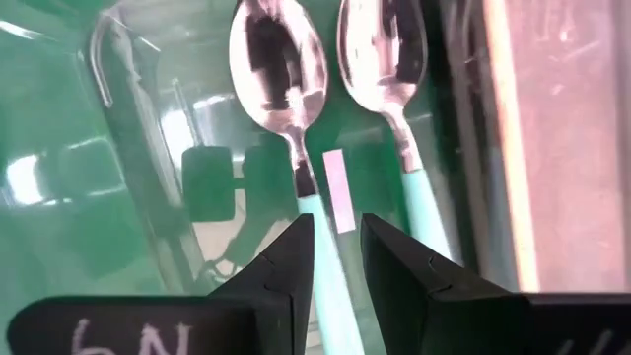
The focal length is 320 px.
please estimate depth for the spot at pixel [368, 259]
[centimetres]
The spot at pixel [368, 259] sits about 9.6 centimetres away.
What depth would a depth sensor at the camera report for the spot at pixel [279, 113] (centimetres)?
Roughly 13.4 centimetres from the viewpoint.
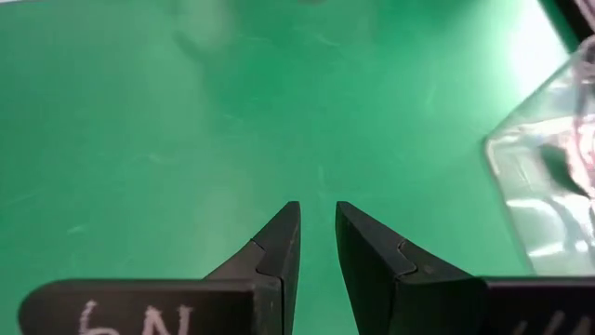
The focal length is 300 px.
please estimate depth for the spot at pixel [146, 160]
[centimetres]
The spot at pixel [146, 160] sits about 25.2 centimetres away.
What depth would a depth sensor at the camera report for the spot at pixel [358, 255] (centimetres)?
Roughly 8.2 centimetres from the viewpoint.
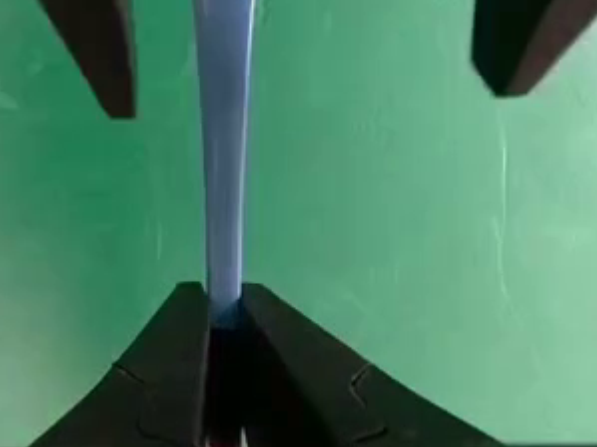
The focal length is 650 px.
please estimate depth for the spot at pixel [578, 296]
[centimetres]
The spot at pixel [578, 296] sits about 21.5 centimetres away.
What depth would a depth sensor at the camera report for the spot at pixel [416, 174] (centimetres)?
Roughly 19.0 centimetres from the viewpoint.
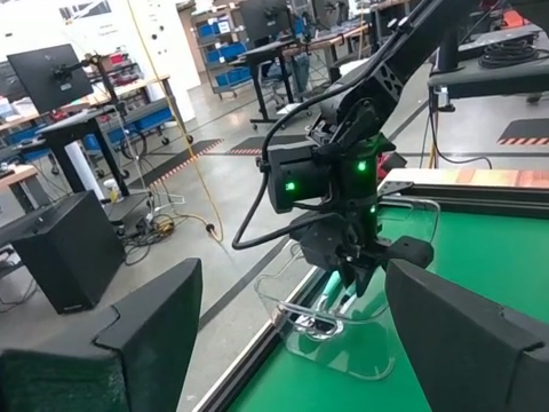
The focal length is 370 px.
please estimate depth for the spot at pixel [268, 381]
[centimetres]
The spot at pixel [268, 381] sits about 45.5 centimetres away.
What depth would a depth sensor at the camera report for the spot at pixel [240, 100] (centimetres)?
Roughly 611.4 centimetres from the viewpoint.
